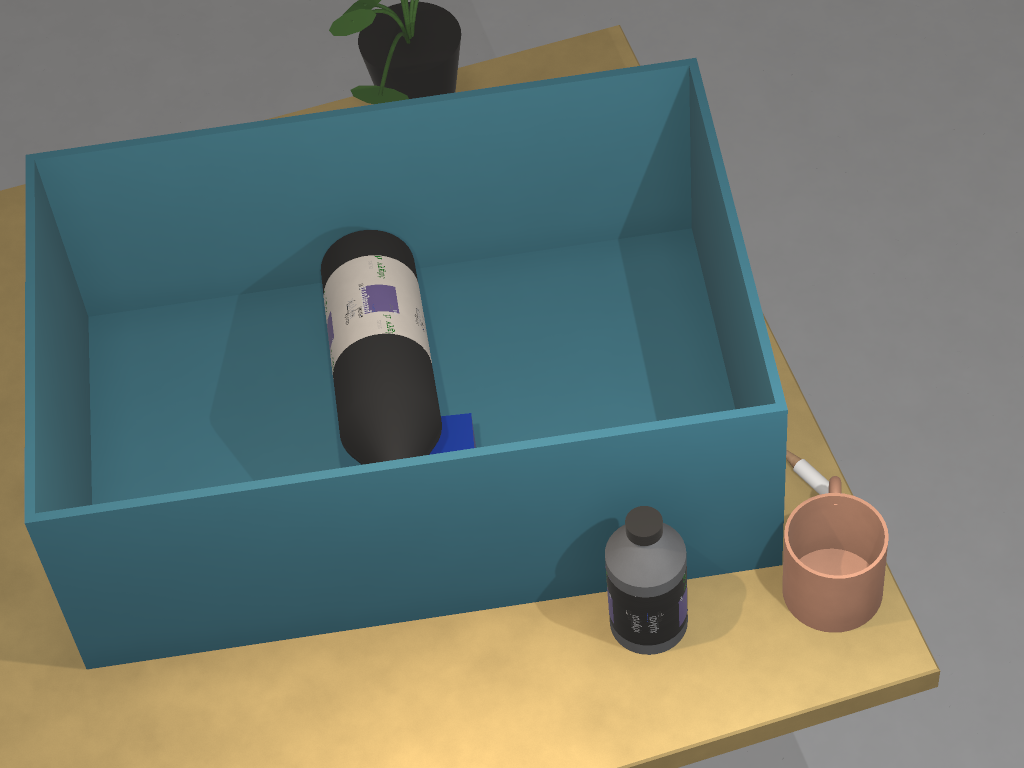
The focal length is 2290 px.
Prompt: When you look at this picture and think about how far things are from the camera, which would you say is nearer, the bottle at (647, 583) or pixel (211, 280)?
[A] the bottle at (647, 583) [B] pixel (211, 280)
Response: [A]

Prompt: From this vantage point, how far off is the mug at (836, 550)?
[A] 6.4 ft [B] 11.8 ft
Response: [A]

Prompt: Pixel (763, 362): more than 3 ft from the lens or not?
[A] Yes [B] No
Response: [A]

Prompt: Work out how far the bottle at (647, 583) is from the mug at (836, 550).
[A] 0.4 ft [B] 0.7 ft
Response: [B]

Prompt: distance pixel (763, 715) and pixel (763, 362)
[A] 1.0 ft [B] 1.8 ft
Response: [A]

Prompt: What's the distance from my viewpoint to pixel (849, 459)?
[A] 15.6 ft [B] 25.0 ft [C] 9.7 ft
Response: [C]

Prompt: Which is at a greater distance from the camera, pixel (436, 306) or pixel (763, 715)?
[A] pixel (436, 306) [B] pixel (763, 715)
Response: [A]

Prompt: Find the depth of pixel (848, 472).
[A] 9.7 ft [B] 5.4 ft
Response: [A]

